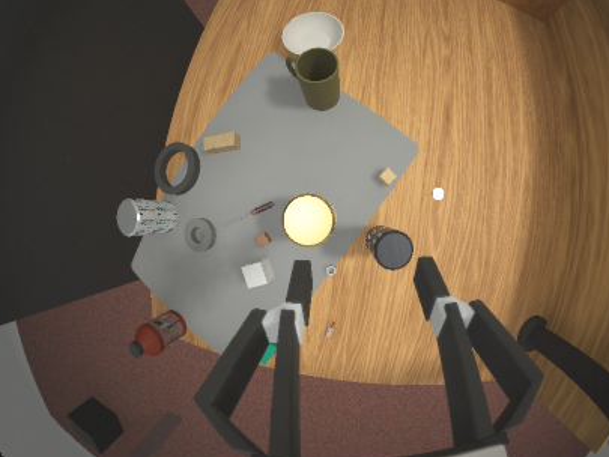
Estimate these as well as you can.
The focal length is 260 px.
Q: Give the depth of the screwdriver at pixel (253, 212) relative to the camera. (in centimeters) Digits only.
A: 46.1
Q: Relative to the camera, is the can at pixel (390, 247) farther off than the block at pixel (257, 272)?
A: No.
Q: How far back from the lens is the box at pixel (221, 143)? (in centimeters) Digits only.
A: 43.7
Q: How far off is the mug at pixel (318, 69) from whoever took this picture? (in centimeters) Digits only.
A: 39.3
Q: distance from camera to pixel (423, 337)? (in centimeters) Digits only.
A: 44.1
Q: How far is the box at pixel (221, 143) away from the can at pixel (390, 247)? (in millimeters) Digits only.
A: 340
